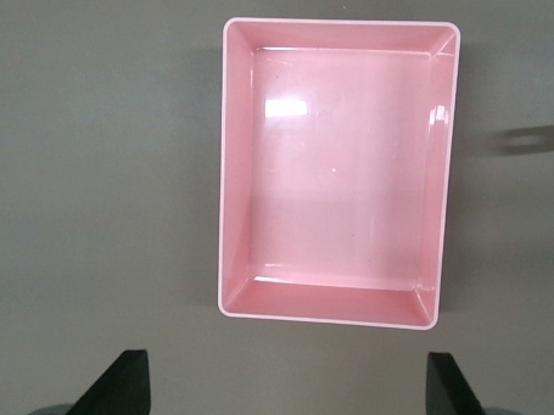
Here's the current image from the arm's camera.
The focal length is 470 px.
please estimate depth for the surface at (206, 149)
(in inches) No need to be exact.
roughly 24 inches
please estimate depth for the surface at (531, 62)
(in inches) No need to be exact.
roughly 21 inches
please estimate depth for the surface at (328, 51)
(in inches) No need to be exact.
roughly 22 inches
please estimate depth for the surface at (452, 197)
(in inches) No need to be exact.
roughly 23 inches
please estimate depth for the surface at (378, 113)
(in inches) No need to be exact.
roughly 22 inches
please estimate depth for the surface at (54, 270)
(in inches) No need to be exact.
roughly 26 inches
